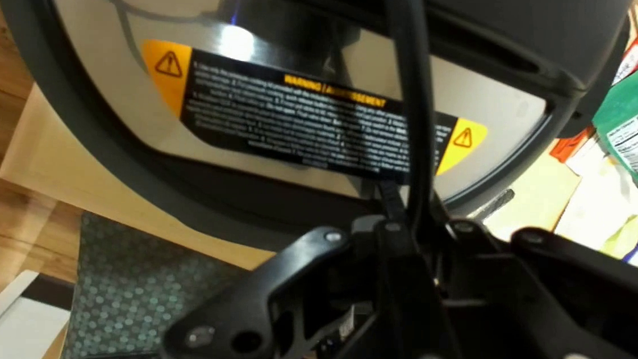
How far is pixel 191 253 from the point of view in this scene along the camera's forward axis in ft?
2.59

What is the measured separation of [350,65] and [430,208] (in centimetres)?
6.2

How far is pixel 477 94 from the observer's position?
0.17 metres

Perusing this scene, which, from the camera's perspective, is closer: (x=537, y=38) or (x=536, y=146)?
(x=537, y=38)

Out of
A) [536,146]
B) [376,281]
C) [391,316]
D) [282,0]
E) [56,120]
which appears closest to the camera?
[391,316]

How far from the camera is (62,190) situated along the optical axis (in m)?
0.43

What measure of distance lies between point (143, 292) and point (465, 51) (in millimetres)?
794

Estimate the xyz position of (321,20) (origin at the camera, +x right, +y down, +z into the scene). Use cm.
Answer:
(0.1, -5.7, 14.8)

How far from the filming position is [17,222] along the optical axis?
1209mm

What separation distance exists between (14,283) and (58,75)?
1334mm

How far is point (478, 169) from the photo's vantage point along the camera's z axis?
0.19 metres

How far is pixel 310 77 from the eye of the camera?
158 millimetres

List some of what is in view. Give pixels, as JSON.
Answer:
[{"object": "thin black cable", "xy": [418, 109]}]

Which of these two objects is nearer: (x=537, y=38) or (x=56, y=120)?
(x=537, y=38)

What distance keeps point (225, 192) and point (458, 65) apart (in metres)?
0.11

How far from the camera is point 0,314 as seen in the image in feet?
3.59

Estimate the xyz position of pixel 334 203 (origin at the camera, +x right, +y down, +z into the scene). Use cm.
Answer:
(0.7, 1.0, 18.2)

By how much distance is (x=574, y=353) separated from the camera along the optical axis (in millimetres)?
71
